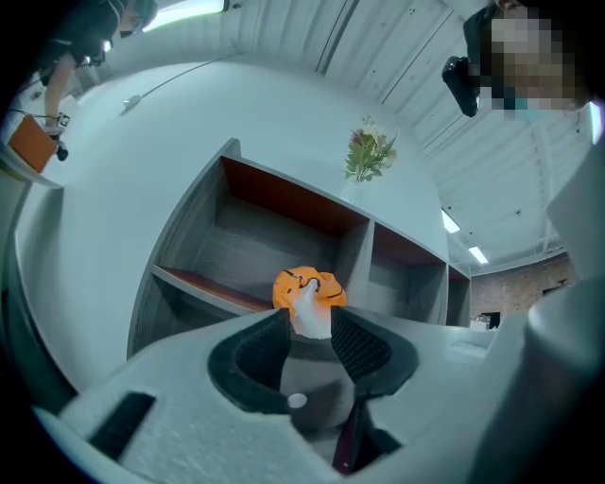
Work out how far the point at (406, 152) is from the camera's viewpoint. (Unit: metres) 0.724 m.
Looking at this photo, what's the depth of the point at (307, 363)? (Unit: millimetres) 265 mm.
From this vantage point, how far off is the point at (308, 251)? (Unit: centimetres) 34.3 cm.
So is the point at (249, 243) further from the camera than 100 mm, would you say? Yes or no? Yes.
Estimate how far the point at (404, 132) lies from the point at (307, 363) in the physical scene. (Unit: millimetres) 1574 mm.
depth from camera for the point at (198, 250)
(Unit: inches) 10.3 in.
